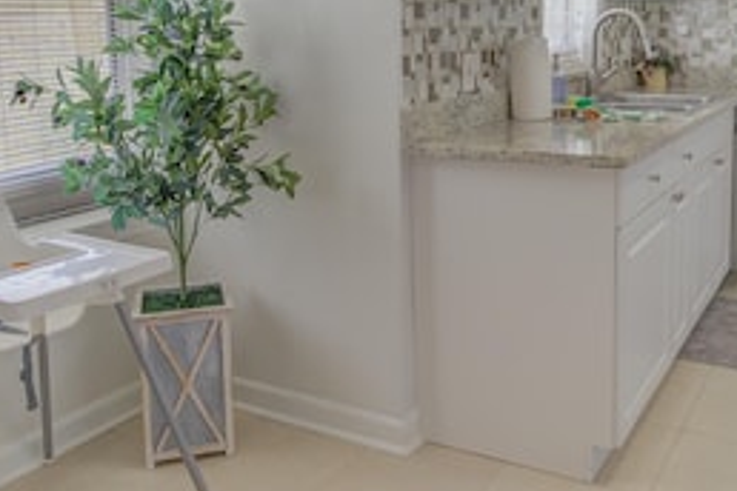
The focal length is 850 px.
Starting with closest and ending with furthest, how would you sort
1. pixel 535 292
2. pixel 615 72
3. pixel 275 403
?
pixel 535 292 < pixel 275 403 < pixel 615 72

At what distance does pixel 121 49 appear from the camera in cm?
221

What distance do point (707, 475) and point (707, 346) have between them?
3.05 ft

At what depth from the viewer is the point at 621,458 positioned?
2.43 meters

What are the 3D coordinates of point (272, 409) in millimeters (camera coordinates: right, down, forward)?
(-286, 496, 2756)

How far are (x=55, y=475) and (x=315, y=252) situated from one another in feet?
3.00

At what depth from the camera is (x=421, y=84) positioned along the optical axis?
2.43 m

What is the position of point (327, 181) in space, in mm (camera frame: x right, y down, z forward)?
(-112, -194, 2453)

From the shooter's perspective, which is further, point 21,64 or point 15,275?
point 21,64

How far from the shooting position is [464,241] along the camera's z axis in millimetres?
2374

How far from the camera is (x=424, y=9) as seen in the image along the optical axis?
2410mm

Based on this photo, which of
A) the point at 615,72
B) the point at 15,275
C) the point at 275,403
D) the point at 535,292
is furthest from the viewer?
the point at 615,72

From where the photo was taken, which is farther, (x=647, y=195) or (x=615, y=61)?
(x=615, y=61)

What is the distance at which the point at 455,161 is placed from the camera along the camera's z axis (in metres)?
2.32

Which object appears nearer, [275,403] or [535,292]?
[535,292]

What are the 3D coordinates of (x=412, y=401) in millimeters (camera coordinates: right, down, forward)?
(139, 441, 2540)

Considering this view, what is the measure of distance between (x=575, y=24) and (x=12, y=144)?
2498 millimetres

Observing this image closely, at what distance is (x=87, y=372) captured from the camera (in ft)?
8.66

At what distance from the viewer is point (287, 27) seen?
2.40m

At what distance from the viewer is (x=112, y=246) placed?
2.13 m

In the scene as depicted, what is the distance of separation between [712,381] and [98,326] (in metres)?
2.00

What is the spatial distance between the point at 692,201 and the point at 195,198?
1702mm

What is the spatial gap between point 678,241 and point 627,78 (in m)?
1.62
